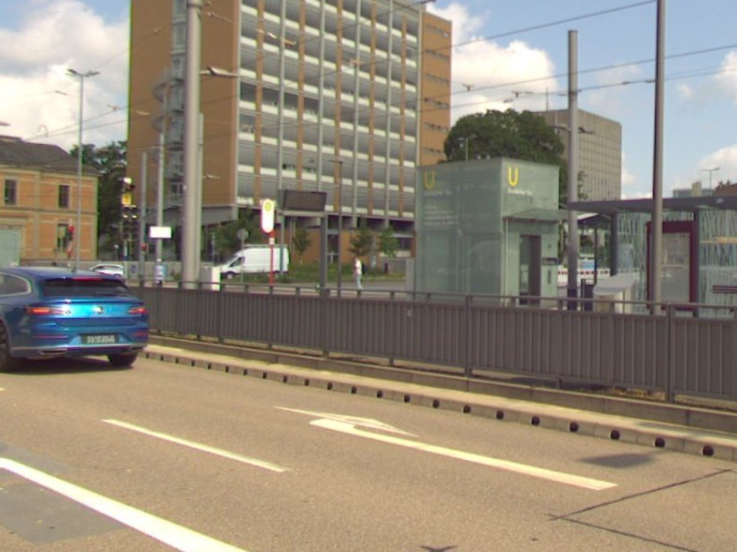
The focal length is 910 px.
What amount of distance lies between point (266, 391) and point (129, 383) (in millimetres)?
2071

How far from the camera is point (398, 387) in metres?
11.3

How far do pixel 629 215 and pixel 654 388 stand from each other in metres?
13.6

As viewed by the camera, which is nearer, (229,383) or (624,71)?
(229,383)

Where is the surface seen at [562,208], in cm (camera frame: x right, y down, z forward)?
(539, -182, 2481)

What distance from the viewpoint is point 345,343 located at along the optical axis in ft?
41.2

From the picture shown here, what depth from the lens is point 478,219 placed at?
25988 mm

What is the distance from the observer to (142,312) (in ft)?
37.3

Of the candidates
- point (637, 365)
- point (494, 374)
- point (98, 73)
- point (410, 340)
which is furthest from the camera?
point (98, 73)

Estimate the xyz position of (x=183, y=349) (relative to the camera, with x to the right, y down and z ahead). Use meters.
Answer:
(-2.16, 0.85, 11.75)

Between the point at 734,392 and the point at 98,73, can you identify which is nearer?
the point at 734,392

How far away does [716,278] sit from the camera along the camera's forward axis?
19.5 meters

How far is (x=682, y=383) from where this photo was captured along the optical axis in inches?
327

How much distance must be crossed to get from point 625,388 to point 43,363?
7.40 metres

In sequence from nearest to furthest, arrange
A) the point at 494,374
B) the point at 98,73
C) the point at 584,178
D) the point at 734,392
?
the point at 734,392, the point at 494,374, the point at 584,178, the point at 98,73

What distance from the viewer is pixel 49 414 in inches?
399

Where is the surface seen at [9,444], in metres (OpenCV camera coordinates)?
(-2.94, 1.36, 8.53)

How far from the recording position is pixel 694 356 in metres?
8.21

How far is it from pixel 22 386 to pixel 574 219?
16.1m

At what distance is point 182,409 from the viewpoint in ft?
34.4

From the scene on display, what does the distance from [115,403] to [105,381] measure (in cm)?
216

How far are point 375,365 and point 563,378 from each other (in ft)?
10.8
